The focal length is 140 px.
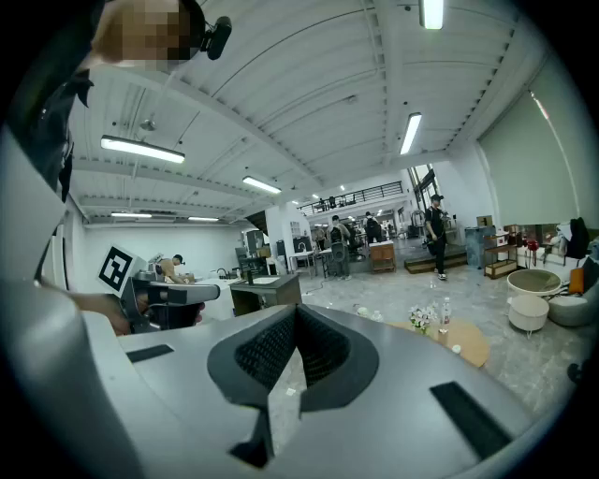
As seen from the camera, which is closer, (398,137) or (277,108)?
(277,108)

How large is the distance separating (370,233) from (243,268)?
14.389 feet

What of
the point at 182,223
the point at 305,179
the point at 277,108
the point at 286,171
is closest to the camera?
the point at 277,108

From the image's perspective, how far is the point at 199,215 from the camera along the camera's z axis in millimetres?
4474

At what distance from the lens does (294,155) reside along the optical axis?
2651 millimetres

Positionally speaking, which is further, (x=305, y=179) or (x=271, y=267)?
(x=271, y=267)

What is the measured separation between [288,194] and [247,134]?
2.881 m

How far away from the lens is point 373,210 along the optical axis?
4577 millimetres

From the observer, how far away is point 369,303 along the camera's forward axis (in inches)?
77.47

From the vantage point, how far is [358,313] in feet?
2.723

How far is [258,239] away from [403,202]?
547.7 cm

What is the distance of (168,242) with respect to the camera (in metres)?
3.989

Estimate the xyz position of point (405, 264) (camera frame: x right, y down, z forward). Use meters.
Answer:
(2.657, 0.663, 2.971)

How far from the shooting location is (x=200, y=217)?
14.778 ft

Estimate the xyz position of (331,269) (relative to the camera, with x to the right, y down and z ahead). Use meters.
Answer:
(0.958, 0.922, 3.899)

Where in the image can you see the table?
(464, 345)

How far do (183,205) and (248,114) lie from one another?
373.1 centimetres

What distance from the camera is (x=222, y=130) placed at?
162.6cm
